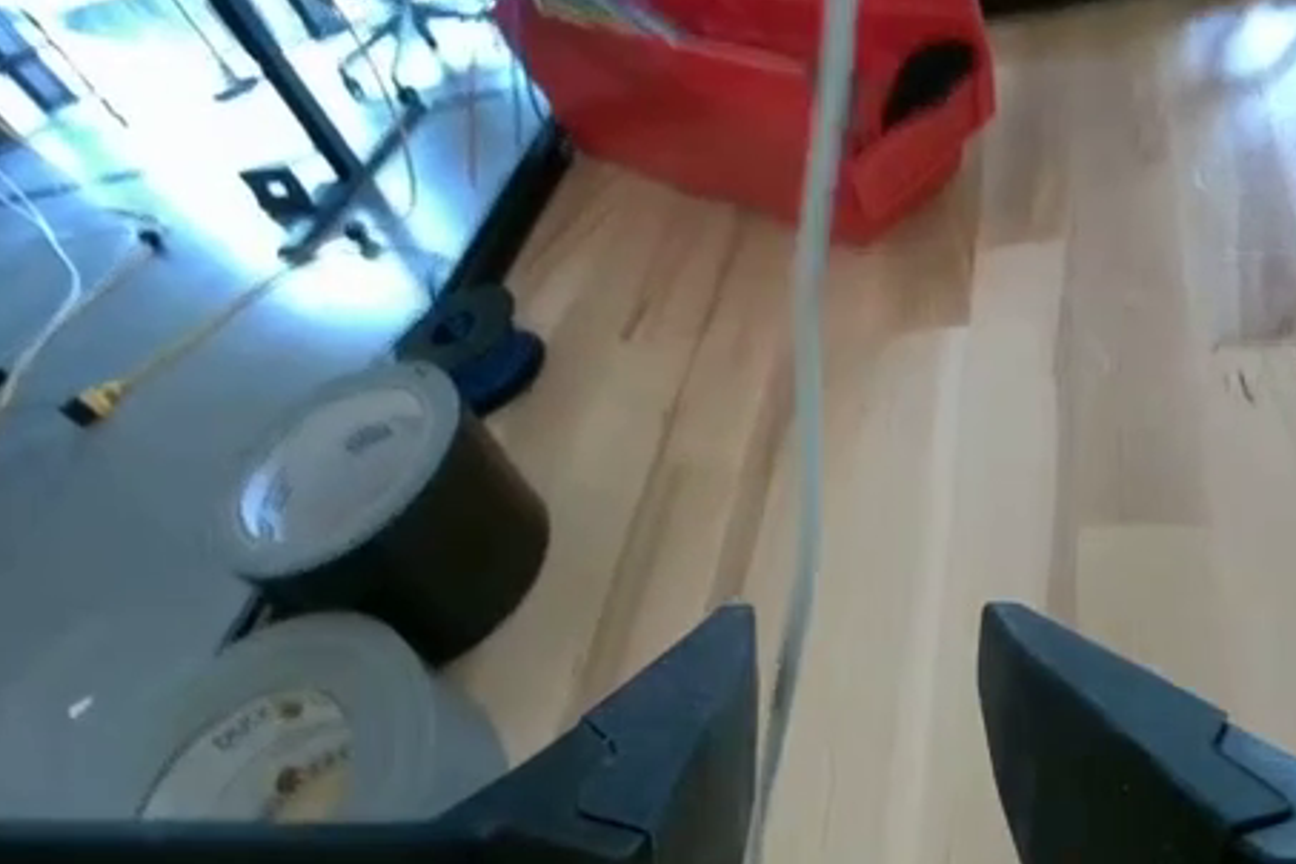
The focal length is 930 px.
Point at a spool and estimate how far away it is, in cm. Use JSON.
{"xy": [381, 510], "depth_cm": 34.1}
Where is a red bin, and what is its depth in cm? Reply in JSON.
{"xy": [688, 107], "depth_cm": 48.3}
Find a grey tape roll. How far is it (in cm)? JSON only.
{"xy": [298, 730], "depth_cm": 33.5}
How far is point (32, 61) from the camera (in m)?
3.68
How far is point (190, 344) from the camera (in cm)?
266.0
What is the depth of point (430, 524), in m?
0.35
